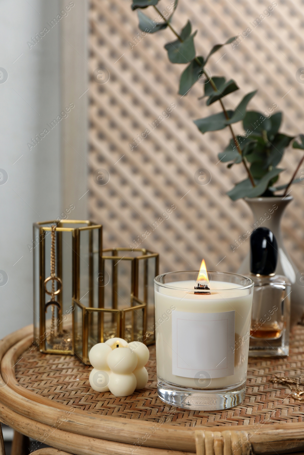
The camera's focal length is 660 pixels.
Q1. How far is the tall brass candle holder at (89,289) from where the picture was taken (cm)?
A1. The tall brass candle holder at (89,289) has a depth from the camera of 58.8 cm.

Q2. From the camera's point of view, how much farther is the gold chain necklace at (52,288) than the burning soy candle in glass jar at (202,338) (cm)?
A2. From the viewpoint, the gold chain necklace at (52,288) is farther than the burning soy candle in glass jar at (202,338) by approximately 12.5 cm.

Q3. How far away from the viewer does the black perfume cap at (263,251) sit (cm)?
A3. In this image, the depth of the black perfume cap at (263,251) is roughly 56.8 cm.

